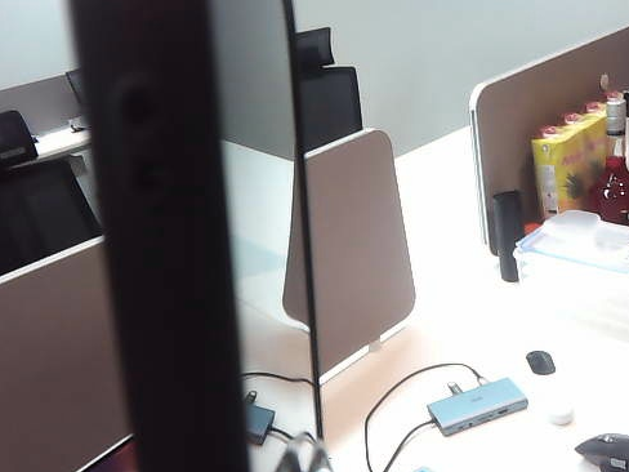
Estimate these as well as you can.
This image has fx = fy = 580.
How far away does the hub at (478,405) sit from the point where this was shot in centimetres? Answer: ~75.8 cm
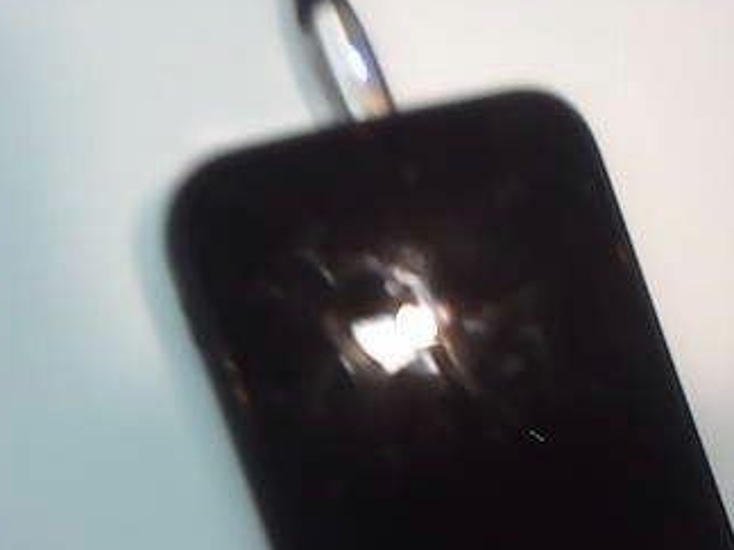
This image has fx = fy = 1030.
How far away does the charger plug at (352,64) sit from the point where this was shot in centimetres? Answer: ~17.1 cm
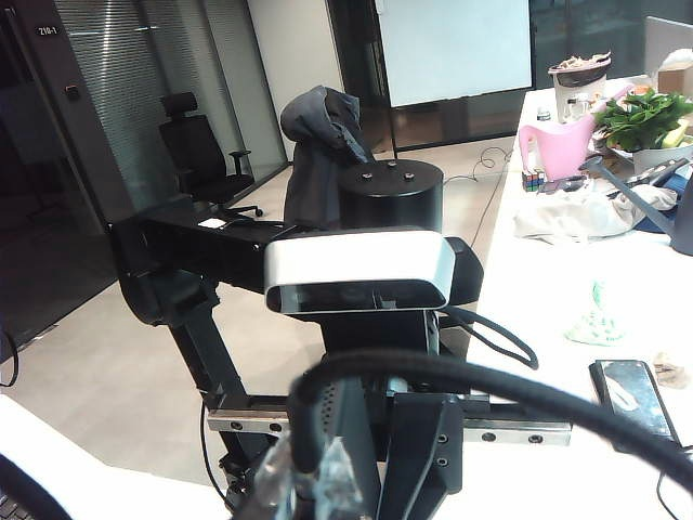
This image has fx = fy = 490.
How far away does the surface at (484,438) sit from the point where this was shot in centimetres? Answer: ~22.4 cm
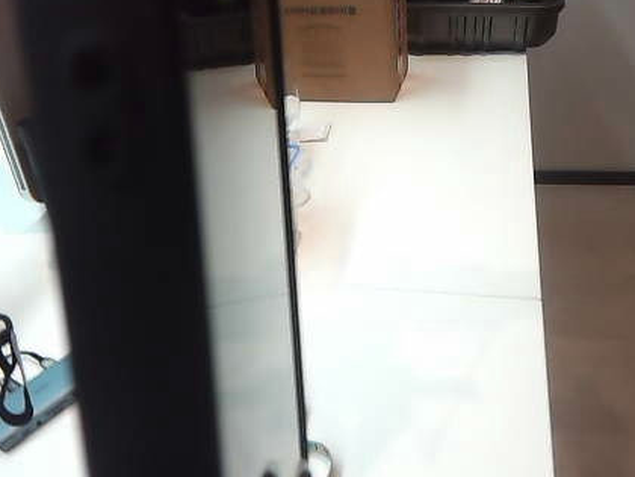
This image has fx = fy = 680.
How far away does the surface at (383,433) sit from the point where this was shot in centimetres? Answer: ~62.6 cm
